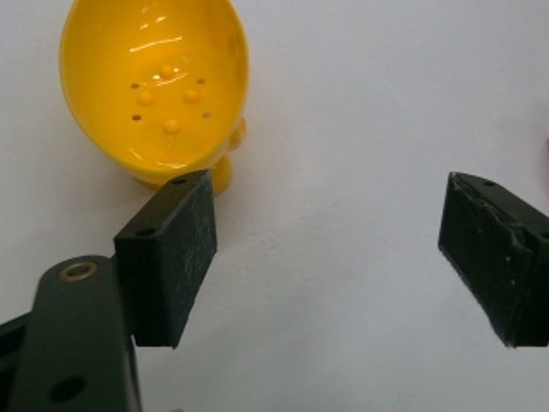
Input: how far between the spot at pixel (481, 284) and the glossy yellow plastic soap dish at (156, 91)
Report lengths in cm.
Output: 16.6 cm
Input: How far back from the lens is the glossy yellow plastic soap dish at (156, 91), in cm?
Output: 18.8 cm
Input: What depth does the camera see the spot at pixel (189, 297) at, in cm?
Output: 9.2 cm
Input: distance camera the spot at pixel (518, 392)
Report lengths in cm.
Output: 15.8 cm
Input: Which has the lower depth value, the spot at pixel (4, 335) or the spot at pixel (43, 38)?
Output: The spot at pixel (4, 335)
